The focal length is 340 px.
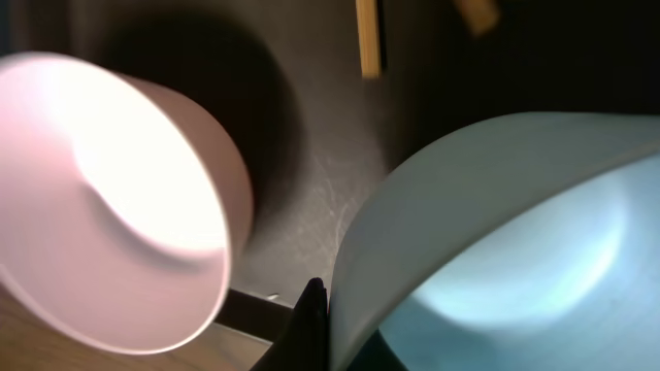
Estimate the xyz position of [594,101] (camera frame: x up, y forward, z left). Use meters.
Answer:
(0.030, 0.119, -0.096)

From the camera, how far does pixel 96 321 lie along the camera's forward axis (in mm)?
150

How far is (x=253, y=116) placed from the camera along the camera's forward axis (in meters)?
0.147

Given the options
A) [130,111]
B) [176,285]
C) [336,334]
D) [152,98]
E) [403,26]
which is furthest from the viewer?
[176,285]

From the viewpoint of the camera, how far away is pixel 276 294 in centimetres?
17.3

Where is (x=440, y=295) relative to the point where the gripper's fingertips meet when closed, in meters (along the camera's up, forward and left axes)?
(-0.011, 0.044, -0.047)

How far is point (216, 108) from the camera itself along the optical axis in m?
0.149

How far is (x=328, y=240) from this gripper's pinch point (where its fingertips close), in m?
0.063

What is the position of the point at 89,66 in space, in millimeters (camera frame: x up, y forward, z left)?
(36, 102, 73)

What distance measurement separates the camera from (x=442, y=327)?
0.137 meters

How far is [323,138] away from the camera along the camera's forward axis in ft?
0.470

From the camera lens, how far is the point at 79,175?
0.553 ft

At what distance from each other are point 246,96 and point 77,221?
10.9cm

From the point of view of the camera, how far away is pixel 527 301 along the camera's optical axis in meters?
0.135

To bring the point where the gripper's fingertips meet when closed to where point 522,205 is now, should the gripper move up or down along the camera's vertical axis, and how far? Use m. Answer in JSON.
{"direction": "up", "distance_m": 0.031}

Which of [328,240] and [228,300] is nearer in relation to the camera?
[328,240]

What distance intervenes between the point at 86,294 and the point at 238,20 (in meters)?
0.143

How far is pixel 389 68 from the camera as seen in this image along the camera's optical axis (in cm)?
13.0

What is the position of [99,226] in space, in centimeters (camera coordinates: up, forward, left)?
(-2.2, 17.3, 11.8)

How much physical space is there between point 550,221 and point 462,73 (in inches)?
2.55

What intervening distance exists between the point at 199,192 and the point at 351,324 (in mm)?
117

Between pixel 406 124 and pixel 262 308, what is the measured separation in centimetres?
12.0

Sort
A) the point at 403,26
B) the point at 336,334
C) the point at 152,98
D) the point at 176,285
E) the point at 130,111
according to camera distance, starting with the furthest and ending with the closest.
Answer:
1. the point at 176,285
2. the point at 130,111
3. the point at 403,26
4. the point at 152,98
5. the point at 336,334

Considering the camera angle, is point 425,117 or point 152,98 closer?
point 152,98

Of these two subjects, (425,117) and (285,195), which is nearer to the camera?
(425,117)

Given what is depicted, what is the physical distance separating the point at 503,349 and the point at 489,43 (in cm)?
11.9

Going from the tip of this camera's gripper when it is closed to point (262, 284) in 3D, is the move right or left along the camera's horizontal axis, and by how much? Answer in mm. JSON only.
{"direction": "left", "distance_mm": 33}
